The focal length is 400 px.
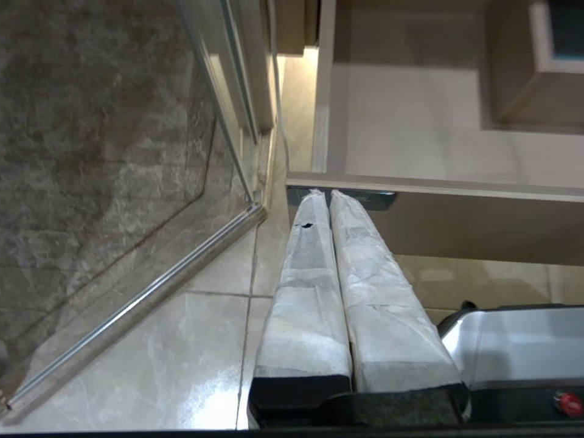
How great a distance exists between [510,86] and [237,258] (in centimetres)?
48.8

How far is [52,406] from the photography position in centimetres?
61.5

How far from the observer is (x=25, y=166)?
728 mm

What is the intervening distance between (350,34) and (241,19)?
6.57 inches

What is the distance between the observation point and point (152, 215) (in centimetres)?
70.7

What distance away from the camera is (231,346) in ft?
2.149

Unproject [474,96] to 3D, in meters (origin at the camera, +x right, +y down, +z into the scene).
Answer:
(0.253, -0.171, 0.550)

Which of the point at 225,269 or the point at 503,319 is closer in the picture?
the point at 503,319

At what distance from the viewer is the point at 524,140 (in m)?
0.536

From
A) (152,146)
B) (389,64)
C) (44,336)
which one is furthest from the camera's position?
(152,146)

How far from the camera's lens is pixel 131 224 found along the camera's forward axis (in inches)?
27.55

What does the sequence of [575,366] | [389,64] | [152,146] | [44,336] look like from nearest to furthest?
[575,366] < [389,64] < [44,336] < [152,146]

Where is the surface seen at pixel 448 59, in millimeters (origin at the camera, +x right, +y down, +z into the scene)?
(222, -227, 564)

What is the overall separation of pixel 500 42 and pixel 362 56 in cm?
18.1

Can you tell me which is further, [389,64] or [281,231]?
[281,231]

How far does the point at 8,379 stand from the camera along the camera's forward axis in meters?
0.613

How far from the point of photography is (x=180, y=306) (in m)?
0.672

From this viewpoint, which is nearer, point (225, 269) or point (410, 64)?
point (410, 64)

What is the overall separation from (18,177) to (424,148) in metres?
0.706

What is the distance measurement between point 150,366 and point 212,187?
32.4 cm

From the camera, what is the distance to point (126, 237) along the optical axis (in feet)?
2.266

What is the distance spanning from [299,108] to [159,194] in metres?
0.323

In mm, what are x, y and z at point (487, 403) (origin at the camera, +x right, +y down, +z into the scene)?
(226, 214, 452)
